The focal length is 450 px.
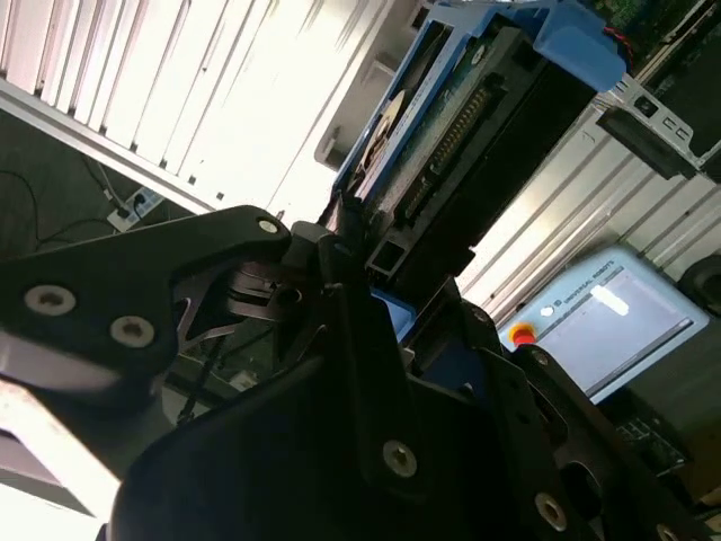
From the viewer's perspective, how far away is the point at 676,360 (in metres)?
1.814

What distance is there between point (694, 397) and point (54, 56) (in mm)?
2415

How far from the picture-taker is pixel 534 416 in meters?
0.088

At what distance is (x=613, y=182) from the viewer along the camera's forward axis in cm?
55.5

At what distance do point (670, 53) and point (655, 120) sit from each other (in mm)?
175

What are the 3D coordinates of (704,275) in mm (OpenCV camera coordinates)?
(476, 10, 607)

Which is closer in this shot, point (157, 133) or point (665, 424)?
point (157, 133)

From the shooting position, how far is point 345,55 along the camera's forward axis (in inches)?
19.48

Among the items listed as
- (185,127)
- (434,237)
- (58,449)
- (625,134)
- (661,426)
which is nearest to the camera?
(58,449)

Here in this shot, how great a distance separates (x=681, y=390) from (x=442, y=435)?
7.619 ft

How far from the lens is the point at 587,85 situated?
0.102 m

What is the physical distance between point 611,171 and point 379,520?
0.598m

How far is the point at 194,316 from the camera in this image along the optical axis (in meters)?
0.092

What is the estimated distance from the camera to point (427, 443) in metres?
0.076

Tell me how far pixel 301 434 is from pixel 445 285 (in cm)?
7.5

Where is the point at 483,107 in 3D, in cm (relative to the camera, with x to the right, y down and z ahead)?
(3.1, -4.0, 11.0)

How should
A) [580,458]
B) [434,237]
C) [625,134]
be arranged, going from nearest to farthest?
[580,458], [434,237], [625,134]

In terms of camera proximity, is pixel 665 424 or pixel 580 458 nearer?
pixel 580 458

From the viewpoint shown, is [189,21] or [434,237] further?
[189,21]

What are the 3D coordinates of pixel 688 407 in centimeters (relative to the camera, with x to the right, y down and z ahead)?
(145.0, 61.0, 193.6)

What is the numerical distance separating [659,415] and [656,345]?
1.674 metres

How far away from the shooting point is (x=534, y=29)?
10.4 cm

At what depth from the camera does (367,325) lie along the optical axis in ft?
0.293
